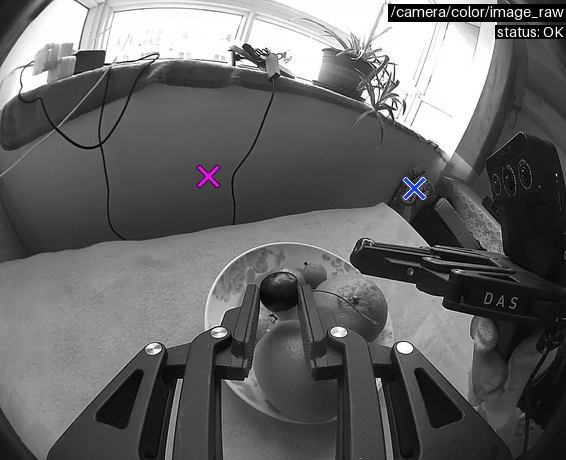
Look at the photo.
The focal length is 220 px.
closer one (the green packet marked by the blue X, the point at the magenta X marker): The point at the magenta X marker.
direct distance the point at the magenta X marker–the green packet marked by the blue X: 74 centimetres.
